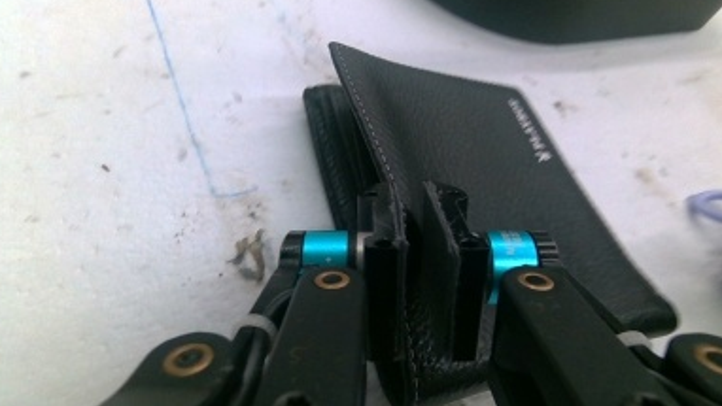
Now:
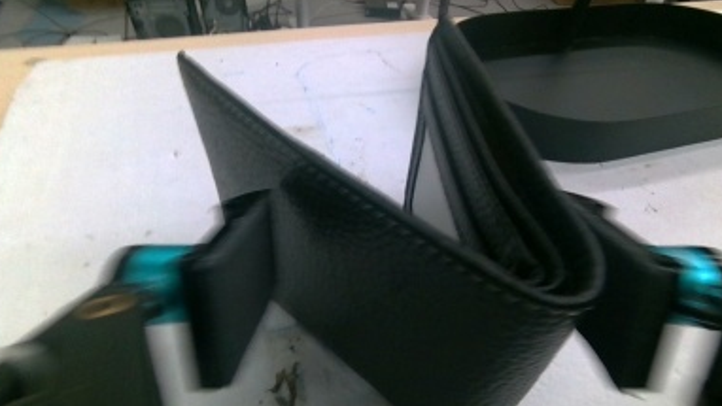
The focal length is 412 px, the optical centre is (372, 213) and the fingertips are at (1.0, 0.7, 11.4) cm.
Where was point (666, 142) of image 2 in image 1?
[612, 32]
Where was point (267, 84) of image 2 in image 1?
out of view
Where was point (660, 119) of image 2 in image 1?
[616, 4]
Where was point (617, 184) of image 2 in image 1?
[572, 66]
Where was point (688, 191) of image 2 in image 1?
[631, 79]
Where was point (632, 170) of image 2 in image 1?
[583, 57]
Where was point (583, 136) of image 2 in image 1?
[542, 14]
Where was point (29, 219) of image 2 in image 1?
out of view
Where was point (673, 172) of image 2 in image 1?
[618, 61]
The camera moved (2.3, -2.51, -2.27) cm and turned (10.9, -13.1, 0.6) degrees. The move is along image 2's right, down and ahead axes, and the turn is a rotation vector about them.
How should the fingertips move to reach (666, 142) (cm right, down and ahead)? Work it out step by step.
Same point in image 1: (612, 32)
Lens distortion: small
Without the rotation = (612, 32) rotated by (-10.9, 13.1, -0.6) degrees = (734, 93)
Shift in x = 734 - 666 = 68 px
Pixels from centre = 734 - 372 = 362 px
Depth = (focal length × move right - pixels from centre × move ahead) / shift = (412 × 2.3 - 362 × (-2.27)) / 68 = (947.6 - (-821.74)) / 68 = 1769.34 / 68 = 26.0 cm
Right of the camera = (x - centre x) × depth / focal length = (666 - 372) × 26.0 / 412 = 18.6 cm
Down from the camera = (y - centre y) × depth / focal length = (142 - 213) × 26.0 / 412 = -4.5 cm
Offset = (right, down, depth) - fingertips = (18.6, -4.5, 26.0) - (1.0, 0.7, 11.4) = (17.6, -5.2, 14.6) cm
Between the fingers? no
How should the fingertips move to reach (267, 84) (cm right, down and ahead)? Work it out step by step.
Same point in image 1: out of view, so can't triangulate
Estimated depth ≈ 29.3 cm
Right of the camera = (x - centre x) × depth / focal length = (267 - 372) × 29.3 / 412 = -7.5 cm
Down from the camera = (y - centre y) × depth / focal length = (84 - 213) × 29.3 / 412 = -9.2 cm
Offset = (right, down, depth) - fingertips = (-7.5, -9.2, 29.3) - (1.0, 0.7, 11.4) = (-8.5, -9.9, 17.9) cm
Between the fingers? no
